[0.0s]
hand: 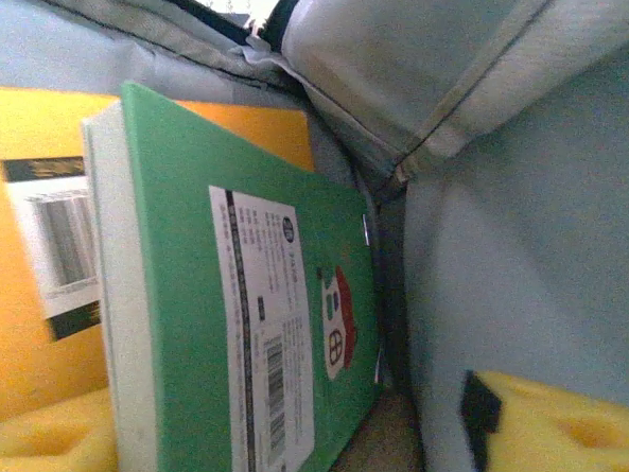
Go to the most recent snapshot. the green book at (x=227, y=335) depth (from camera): 3.6 inches
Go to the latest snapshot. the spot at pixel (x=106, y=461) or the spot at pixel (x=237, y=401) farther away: the spot at pixel (x=237, y=401)
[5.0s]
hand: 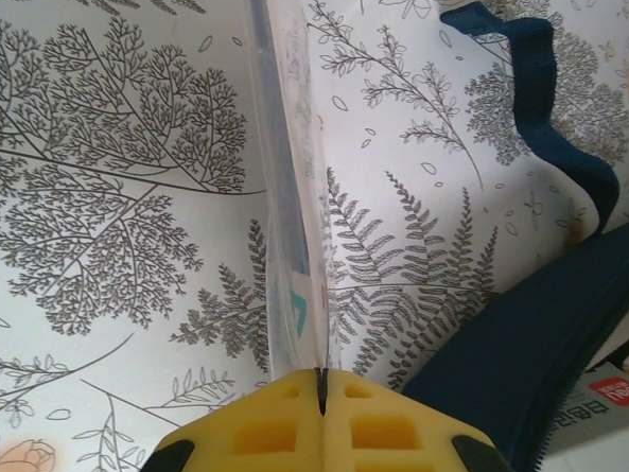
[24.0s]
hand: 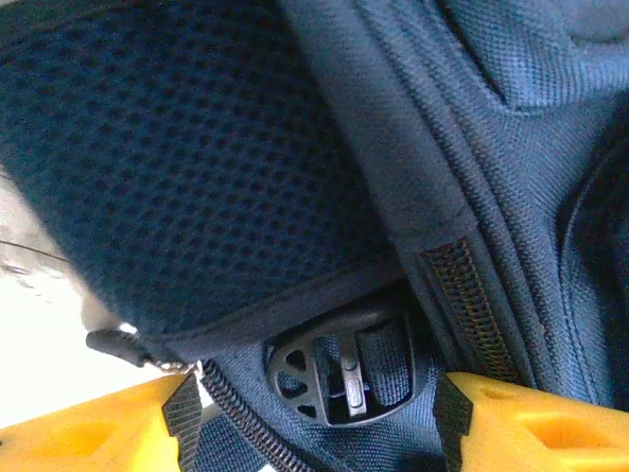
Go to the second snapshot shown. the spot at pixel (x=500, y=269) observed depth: 8.3 inches
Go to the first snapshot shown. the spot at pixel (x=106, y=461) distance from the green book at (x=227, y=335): 1.3 inches
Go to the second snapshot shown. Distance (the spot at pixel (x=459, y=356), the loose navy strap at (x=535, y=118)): 4.8 inches
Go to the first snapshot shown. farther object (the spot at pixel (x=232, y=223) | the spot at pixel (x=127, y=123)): the spot at pixel (x=232, y=223)
